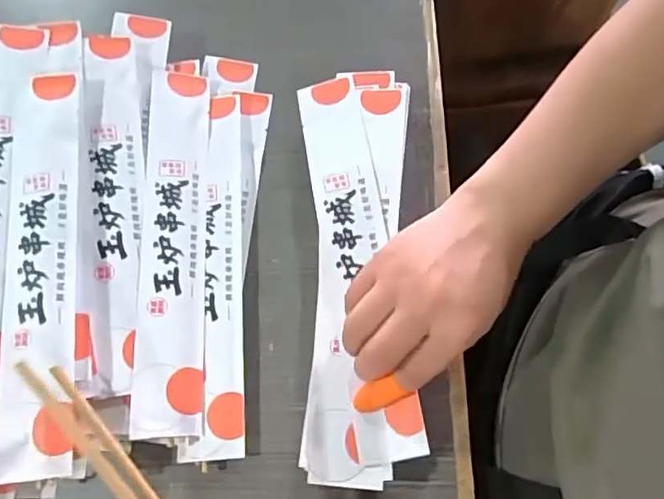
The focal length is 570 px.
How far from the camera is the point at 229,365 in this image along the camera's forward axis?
392 millimetres

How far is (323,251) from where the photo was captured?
0.397 meters

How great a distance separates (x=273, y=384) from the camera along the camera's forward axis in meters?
0.394

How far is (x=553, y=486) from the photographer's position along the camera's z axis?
31.6 cm

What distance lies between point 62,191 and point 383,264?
0.230 meters

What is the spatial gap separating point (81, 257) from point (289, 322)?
14.8 cm

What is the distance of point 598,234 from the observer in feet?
1.284

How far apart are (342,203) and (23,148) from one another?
0.741ft

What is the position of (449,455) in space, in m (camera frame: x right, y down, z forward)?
(0.076, 0.133, 0.368)

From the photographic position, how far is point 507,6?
728 mm

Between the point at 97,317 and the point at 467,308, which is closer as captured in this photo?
the point at 467,308

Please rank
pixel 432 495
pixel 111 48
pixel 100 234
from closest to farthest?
pixel 432 495 < pixel 100 234 < pixel 111 48

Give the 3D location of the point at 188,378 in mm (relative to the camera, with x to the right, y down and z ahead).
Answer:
(-95, 86, 383)

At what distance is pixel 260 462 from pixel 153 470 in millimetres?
73

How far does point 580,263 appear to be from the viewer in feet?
1.302

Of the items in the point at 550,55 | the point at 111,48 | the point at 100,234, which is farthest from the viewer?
the point at 550,55

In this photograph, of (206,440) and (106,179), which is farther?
(106,179)

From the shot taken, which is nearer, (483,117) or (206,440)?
(206,440)

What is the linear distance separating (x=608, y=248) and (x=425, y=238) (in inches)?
5.66

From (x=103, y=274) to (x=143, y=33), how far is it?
20.9cm

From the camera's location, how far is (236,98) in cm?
46.5

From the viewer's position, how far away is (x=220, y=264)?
0.419m

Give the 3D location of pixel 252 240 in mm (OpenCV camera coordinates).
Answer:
(-60, -7, 434)
